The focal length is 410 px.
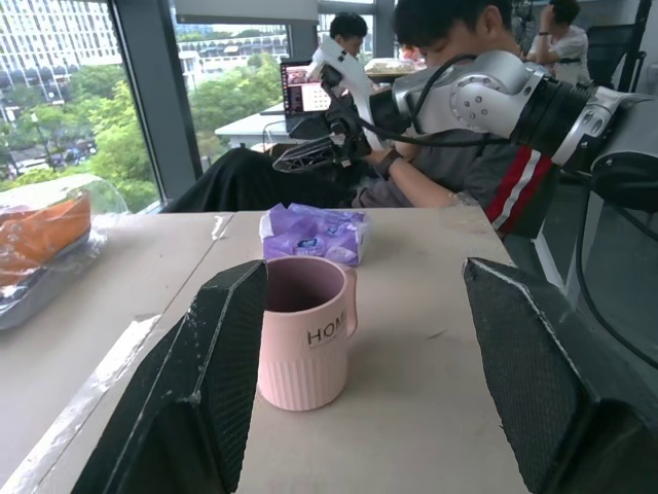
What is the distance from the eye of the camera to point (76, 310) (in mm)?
454

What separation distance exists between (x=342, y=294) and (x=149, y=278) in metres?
0.322

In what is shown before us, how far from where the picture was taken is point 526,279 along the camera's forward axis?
0.081 m

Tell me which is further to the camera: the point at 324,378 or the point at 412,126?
the point at 412,126

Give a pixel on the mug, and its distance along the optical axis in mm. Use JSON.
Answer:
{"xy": [303, 339], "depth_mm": 271}

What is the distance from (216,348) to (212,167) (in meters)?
0.953

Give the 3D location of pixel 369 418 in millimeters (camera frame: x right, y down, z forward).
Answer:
(29, 126, 304)

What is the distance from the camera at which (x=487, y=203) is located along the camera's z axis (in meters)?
0.847

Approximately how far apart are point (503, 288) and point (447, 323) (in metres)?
0.325

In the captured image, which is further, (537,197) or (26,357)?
(537,197)

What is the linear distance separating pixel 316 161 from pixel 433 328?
0.767 feet

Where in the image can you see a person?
(452, 154)

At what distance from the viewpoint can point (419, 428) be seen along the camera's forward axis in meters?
0.294

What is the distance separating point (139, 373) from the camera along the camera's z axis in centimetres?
6.5

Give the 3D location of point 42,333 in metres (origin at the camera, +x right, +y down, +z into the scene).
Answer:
(-0.297, 0.088, 0.421)

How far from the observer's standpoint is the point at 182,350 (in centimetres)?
6.6

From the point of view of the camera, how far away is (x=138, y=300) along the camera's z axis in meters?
0.466

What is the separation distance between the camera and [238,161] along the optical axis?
94.2cm

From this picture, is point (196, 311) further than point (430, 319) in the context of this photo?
No
